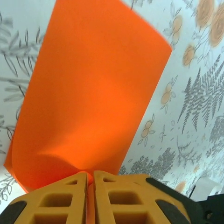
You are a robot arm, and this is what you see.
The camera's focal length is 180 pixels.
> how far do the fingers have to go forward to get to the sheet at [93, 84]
around 0.037 meters
